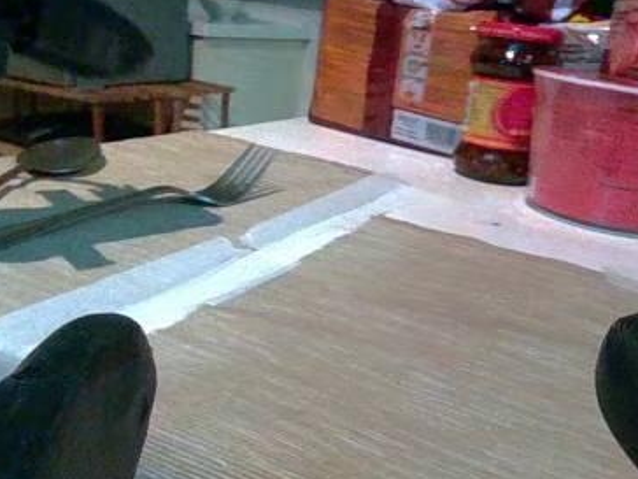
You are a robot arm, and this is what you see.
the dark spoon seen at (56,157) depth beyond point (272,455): 9.1 inches.
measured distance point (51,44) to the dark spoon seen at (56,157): 6.4 inches.
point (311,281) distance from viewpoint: 11.1 inches.
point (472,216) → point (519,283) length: 4.4 inches.
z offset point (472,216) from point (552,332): 6.2 inches.
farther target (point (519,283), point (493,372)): Point (519,283).
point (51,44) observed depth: 9.8 inches.
